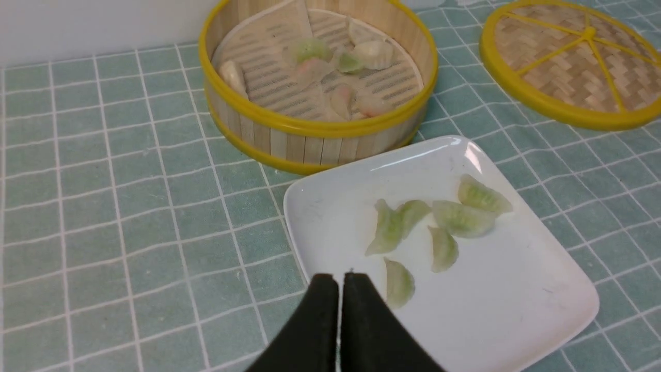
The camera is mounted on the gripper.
Operator: I need to know if the spot at pixel x=119, y=60 is closer than 200 mm to the camera. Answer in JSON.
Robot: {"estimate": false}
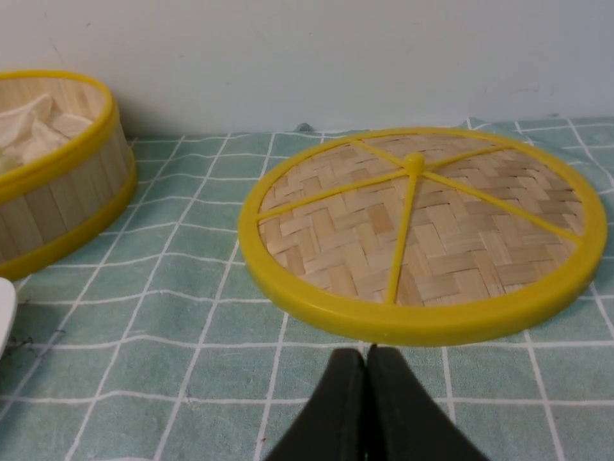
Operator: I need to know if the spot at pixel x=556, y=393 is closer than 200 mm to the camera. Answer in JSON.
Robot: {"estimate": false}
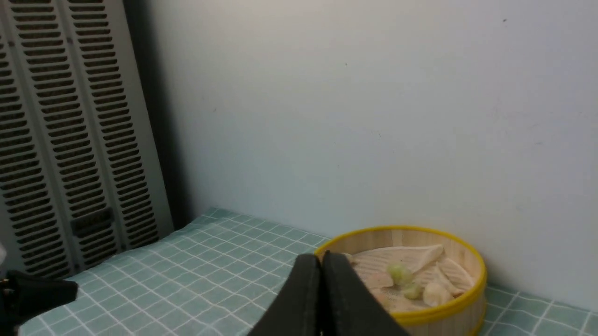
Operator: I need to know if the spot at pixel x=433, y=71 is closer than 370 mm to the camera. Answer in JSON.
Robot: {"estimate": false}
